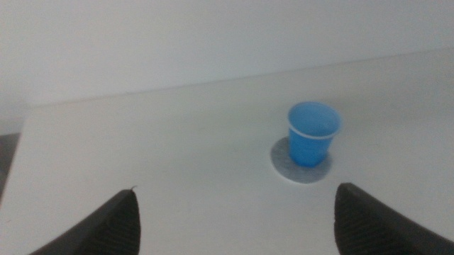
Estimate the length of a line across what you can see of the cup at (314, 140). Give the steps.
Real size ≈ 9.1 cm
Endpoints: (314, 102), (314, 166)
Size in pixels = 166 − 102 = 64 px
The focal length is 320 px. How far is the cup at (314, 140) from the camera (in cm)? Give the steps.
Distance = focal length × real size ÷ size in pixels = 320 × 9.1 ÷ 64 = 45.5 cm
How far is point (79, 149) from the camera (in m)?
0.500
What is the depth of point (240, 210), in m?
0.415
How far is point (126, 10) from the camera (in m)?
0.479
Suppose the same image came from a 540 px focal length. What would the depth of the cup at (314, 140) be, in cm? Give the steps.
Distance = focal length × real size ÷ size in pixels = 540 × 9.1 ÷ 64 = 76.8 cm
